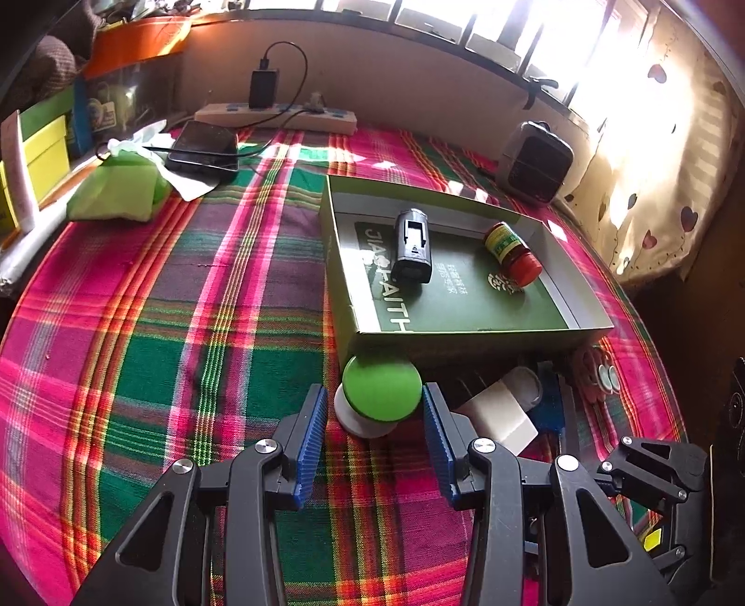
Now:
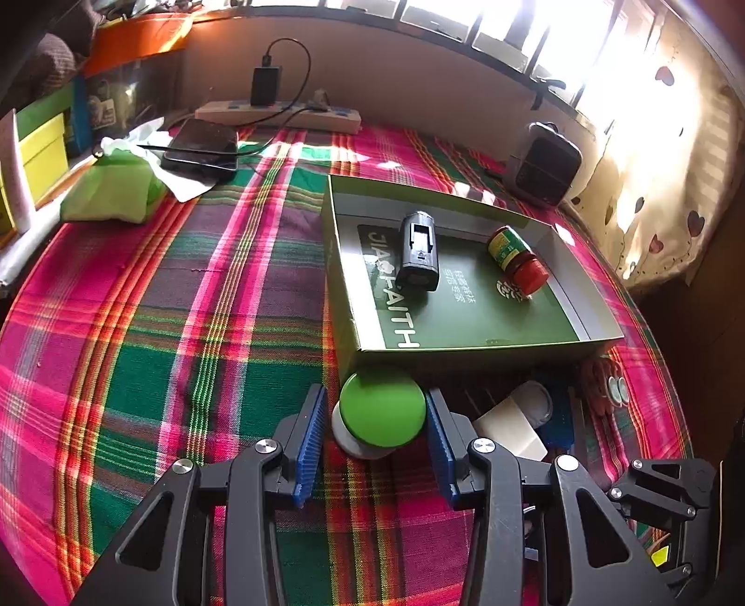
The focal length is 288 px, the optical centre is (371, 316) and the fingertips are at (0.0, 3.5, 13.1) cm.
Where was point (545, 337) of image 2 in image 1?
[534, 325]
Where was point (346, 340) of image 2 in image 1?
[345, 327]
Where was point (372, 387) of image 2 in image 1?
[370, 368]
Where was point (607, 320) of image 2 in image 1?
[597, 311]
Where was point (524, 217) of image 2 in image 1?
[515, 214]
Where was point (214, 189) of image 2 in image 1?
[217, 189]
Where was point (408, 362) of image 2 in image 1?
[404, 345]
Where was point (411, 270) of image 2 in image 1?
[405, 263]
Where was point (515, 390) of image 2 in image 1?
[506, 375]
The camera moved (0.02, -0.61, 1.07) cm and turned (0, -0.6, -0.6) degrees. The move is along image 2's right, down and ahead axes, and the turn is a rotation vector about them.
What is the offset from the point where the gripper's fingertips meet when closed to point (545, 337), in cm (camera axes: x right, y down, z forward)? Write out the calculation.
In image 1: (534, 325)
Lens distortion: noticeable, but triangulation still works here
Without the rotation = (534, 325) rotated by (0, 0.6, 0.6) degrees = (538, 327)
Disparity in y = 327 - 337 = -10 px
Pixels from centre = 327 - 316 = 11 px
Depth = (focal length * move down - pixels from centre * move ahead) / disparity = (288 * (-0.61) - 11 * 1.07) / (-10) = (-175.68 - 11.77) / (-10) = -187.45 / (-10) = 18.7 cm
Right of the camera ≈ 13.0 cm
Down from the camera ≈ 1.5 cm
Offset = (right, down, depth) - fingertips = (13.0, 1.5, 18.7) - (0.0, 3.5, 13.1) = (13.0, -2.0, 5.6) cm
Between the fingers? no
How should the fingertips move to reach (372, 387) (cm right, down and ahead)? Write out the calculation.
In image 1: (370, 368)
Lens distortion: too large to triangulate
Depth by eye ≈ 10.6 cm
Right of the camera = (x - centre x) * depth / focal length = (372 - 371) * 10.6 / 288 = 0.0 cm
Down from the camera = (y - centre y) * depth / focal length = (387 - 316) * 10.6 / 288 = 2.6 cm
Offset = (right, down, depth) - fingertips = (0.0, 2.6, 10.6) - (0.0, 3.5, 13.1) = (0.0, -0.9, -2.5) cm
Between the fingers? maybe
